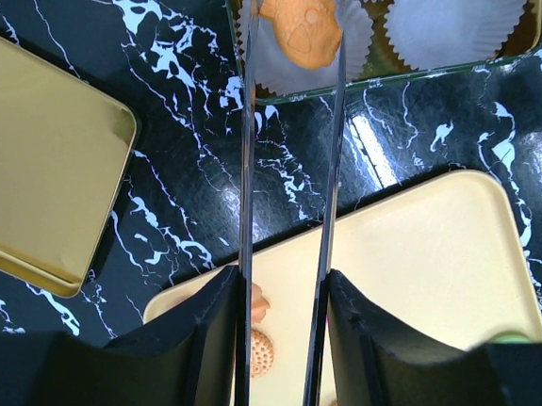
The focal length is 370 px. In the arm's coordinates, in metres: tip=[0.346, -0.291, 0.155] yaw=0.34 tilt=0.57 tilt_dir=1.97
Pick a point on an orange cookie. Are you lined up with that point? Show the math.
Orange cookie: pixel (303, 32)
Going straight down, the gripper lands at: (294, 201)
Gap right in the picture ≈ 0.005 m
Gap up in the picture ≈ 0.106 m
Picture right, in the arm's axes = (cos(yaw), sin(yaw)) = (cos(0.34), sin(0.34)) = (0.943, 0.333)
Picture up, in the arm's axes = (-sin(yaw), cos(yaw)) = (-0.333, 0.943)
Move = gap right × picture right + gap up × picture up = 0.005 × (0.943, 0.333) + 0.106 × (-0.333, 0.943) = (-0.031, 0.102) m
Goal = tip + move = (0.346, -0.291) + (-0.031, 0.102) = (0.315, -0.189) m
Distance to move = √((-0.031)² + 0.102²) = 0.107 m
Lined up (within 0.02 m)? 0.107 ≥ 0.02, so no
